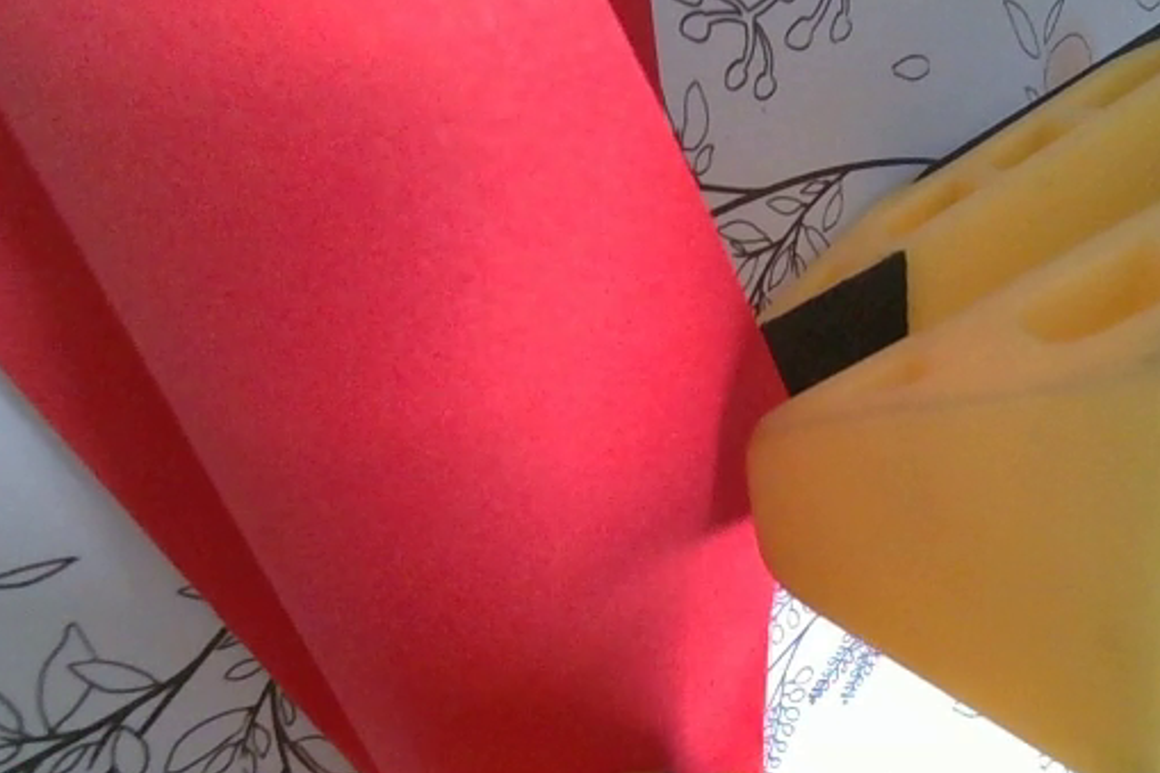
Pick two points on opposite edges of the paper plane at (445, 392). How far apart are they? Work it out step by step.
Real size ≈ 6.3 cm
Endpoints: (23, 392), (780, 392)
Size in the image = 780 − 23 = 757 px
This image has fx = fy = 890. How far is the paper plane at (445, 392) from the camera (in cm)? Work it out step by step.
Depth = focal length × real size / size in the image = 890 × 6.3 / 757 = 7.4 cm
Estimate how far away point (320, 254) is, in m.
0.066
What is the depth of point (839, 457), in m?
0.066
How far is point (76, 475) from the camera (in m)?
0.067
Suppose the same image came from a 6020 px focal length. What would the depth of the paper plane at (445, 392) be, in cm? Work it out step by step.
Depth = focal length × real size / size in the image = 6020 × 6.3 / 757 = 50.1 cm
